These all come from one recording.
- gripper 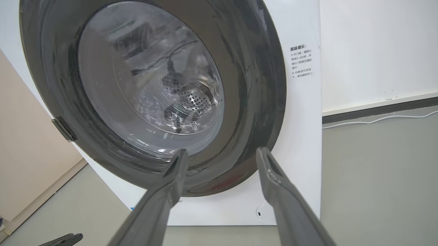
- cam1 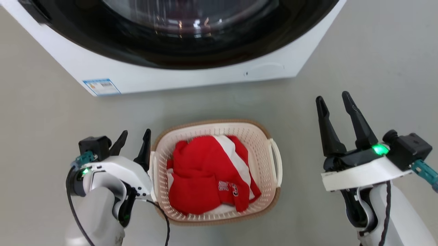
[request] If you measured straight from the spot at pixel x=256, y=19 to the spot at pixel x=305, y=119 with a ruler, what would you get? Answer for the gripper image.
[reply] 0.156 m.
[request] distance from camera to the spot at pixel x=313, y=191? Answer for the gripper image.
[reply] 0.325 m.
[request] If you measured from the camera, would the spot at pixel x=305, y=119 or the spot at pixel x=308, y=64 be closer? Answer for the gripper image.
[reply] The spot at pixel x=308, y=64.
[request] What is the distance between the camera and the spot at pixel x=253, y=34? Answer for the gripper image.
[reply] 0.198 m.
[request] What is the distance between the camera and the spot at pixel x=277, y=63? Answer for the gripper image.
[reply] 0.210 m.
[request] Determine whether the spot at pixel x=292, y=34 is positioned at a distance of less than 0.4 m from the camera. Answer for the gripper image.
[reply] Yes.
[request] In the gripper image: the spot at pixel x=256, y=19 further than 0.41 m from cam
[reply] No.
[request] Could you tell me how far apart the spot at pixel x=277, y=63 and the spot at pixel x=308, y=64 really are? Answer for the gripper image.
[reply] 0.045 m.
